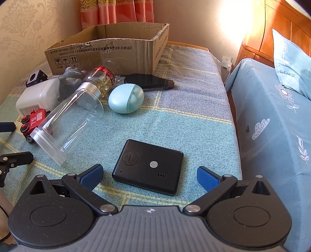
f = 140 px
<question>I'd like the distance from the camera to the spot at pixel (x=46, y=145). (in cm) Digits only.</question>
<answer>11.7</answer>
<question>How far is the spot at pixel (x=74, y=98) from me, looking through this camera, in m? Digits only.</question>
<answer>0.167</answer>
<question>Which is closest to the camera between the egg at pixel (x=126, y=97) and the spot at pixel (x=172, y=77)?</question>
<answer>egg at pixel (x=126, y=97)</answer>
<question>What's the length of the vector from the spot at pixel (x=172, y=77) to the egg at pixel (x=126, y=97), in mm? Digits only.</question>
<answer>124</answer>
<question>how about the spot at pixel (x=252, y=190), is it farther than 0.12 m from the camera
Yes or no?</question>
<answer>no</answer>
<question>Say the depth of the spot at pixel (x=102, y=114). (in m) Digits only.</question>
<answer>0.200</answer>
